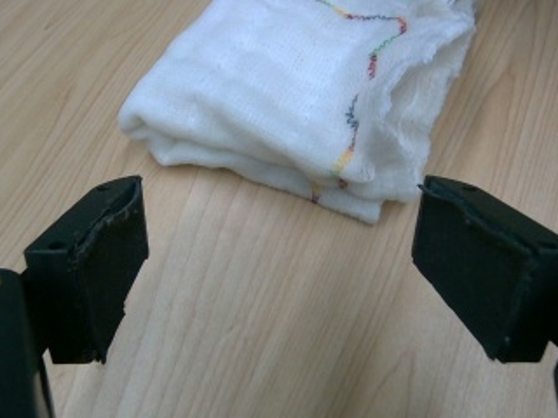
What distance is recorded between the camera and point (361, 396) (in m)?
0.136

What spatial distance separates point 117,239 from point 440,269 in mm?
76

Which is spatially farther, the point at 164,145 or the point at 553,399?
the point at 164,145

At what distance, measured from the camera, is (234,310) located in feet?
0.510

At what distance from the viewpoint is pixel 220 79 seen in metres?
0.166

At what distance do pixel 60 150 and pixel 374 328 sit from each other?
7.50 inches

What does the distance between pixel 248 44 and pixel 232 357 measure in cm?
14.1

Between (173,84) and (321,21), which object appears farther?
(321,21)

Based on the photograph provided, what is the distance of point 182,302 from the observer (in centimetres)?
16.0

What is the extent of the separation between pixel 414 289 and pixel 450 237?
6.6cm

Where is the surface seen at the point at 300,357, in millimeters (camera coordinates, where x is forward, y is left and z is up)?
(144, -8, -57)

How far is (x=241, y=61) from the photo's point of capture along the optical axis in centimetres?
17.4

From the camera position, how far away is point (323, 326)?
0.148 metres

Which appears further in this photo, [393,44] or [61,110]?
[61,110]

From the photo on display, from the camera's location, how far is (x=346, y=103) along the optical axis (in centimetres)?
16.2

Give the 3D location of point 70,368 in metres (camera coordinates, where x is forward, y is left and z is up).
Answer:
(0.153, 0.088, -0.067)

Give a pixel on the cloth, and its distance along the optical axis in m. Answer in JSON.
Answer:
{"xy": [295, 96], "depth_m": 0.168}

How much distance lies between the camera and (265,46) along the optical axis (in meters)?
0.180
